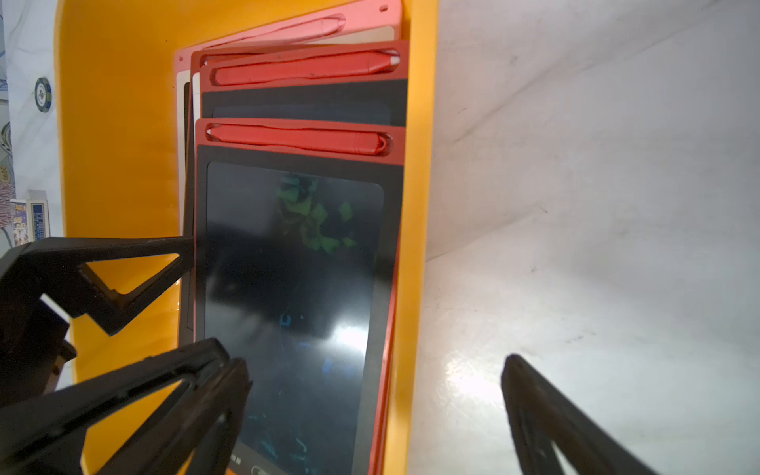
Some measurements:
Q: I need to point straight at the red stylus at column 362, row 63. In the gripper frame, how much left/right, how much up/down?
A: 0.5 centimetres to the left and 9.6 centimetres up
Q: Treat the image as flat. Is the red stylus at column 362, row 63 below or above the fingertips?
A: above
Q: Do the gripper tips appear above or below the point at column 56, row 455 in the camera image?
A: above
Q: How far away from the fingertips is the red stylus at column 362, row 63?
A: 12.1 centimetres
